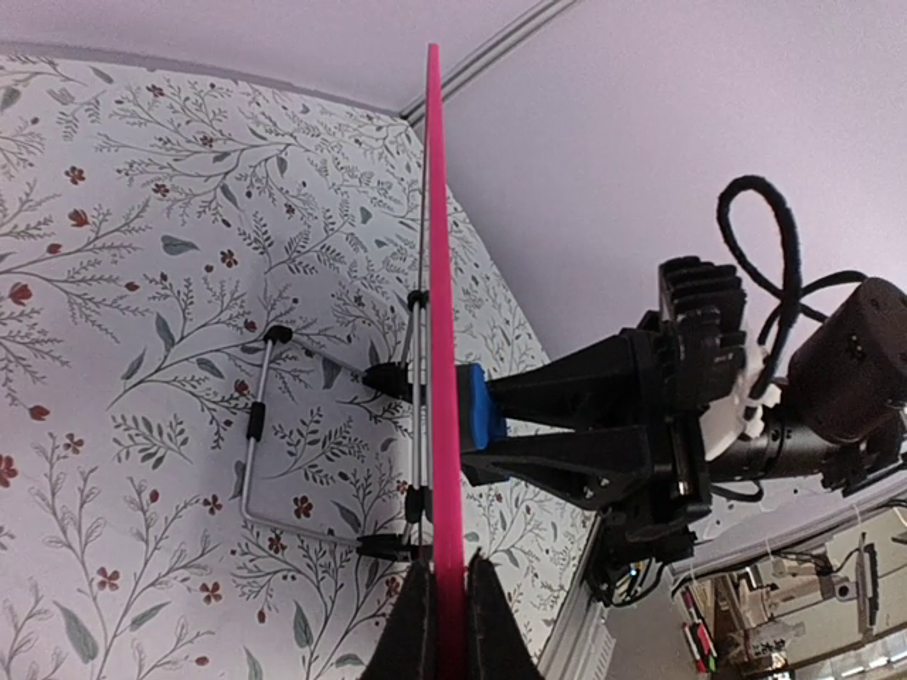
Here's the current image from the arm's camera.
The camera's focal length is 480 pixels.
Find the gripper-frame vertical offset from the pointing axis to the pink strip.
Up 0.019 metres.

Ignoring left-right and up-down, how far ahead of the fingers along the gripper's pointing direction is the pink strip?
~0.027 metres.

